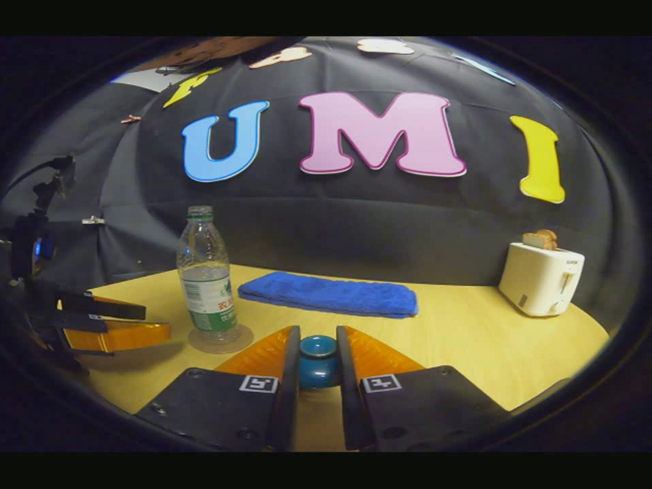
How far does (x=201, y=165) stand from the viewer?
1.912 feet

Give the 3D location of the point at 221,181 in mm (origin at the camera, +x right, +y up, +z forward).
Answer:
(-316, 221, 581)

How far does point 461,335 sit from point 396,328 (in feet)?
0.381

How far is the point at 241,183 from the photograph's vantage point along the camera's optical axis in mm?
570

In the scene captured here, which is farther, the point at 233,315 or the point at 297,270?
the point at 297,270

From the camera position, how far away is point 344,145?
1.568ft

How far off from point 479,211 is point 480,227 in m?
0.044

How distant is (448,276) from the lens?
0.500m

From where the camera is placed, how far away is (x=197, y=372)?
0.063m

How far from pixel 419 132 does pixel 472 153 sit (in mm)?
144

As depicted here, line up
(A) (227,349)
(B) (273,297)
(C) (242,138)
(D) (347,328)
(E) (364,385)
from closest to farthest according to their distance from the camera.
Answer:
(E) (364,385) → (D) (347,328) → (A) (227,349) → (B) (273,297) → (C) (242,138)

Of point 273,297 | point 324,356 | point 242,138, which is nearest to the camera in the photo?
point 324,356

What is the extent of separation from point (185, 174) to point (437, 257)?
33.33 inches

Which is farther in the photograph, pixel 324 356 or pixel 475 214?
pixel 475 214

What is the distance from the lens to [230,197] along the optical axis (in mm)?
590

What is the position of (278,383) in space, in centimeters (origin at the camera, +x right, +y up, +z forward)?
(-1.8, -6.1, 6.6)

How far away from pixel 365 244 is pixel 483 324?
1.151ft

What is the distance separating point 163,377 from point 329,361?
8.71 inches

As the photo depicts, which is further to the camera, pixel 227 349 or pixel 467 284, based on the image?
pixel 467 284

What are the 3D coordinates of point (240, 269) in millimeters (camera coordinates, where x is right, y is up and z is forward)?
(-264, -89, 628)

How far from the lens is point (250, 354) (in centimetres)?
9.5

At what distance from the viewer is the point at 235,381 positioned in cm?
6.2

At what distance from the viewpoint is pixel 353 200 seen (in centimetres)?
51.1
